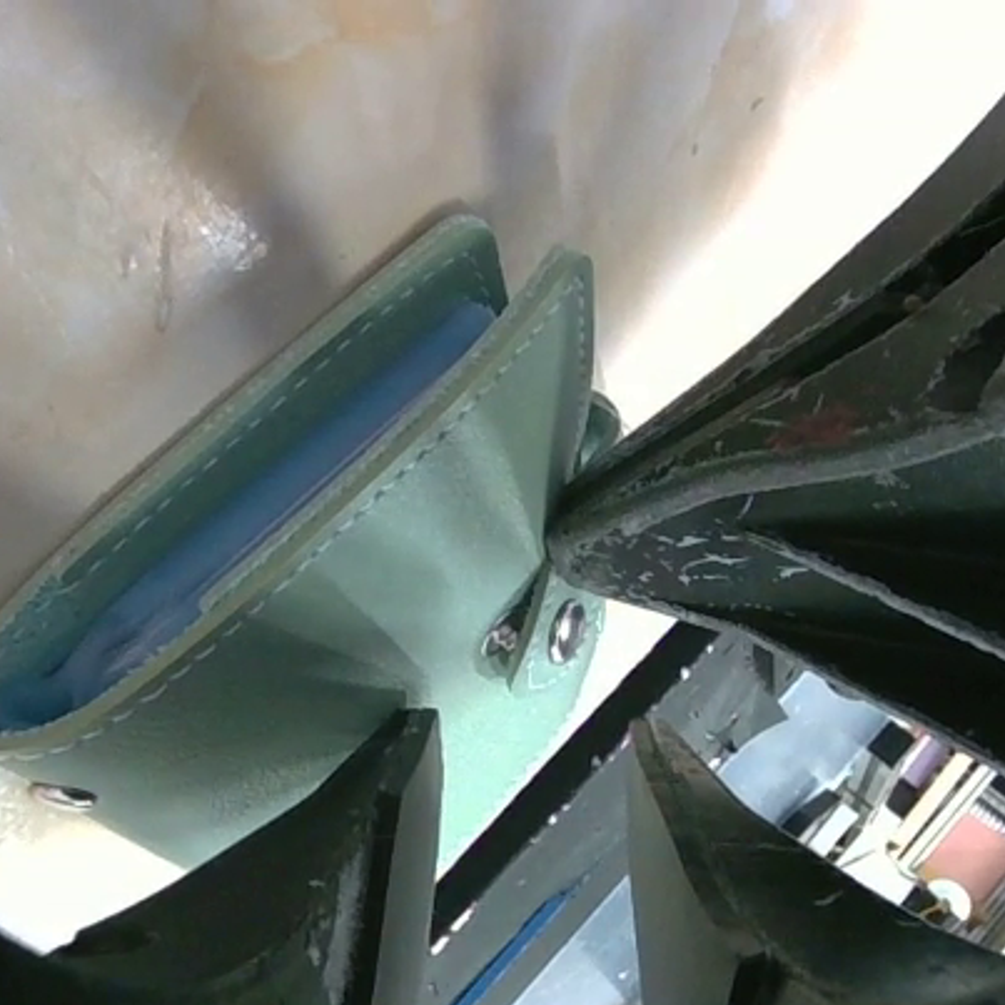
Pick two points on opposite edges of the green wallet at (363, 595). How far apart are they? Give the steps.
Actual span ≈ 7.5 cm
Opposite edges: (125, 835), (590, 369)
Span in the image = √((590 - 125)² + (835 - 369)²) = 658 px
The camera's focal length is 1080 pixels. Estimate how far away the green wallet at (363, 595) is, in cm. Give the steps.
Distance from the camera = focal length × actual span / span in the image = 1080 × 7.5 / 658 = 12.3 cm
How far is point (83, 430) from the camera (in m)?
0.10
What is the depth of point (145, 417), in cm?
10.2
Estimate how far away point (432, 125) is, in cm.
10.6
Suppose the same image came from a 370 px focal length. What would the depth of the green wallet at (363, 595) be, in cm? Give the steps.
Distance from the camera = focal length × actual span / span in the image = 370 × 7.5 / 658 = 4.2 cm
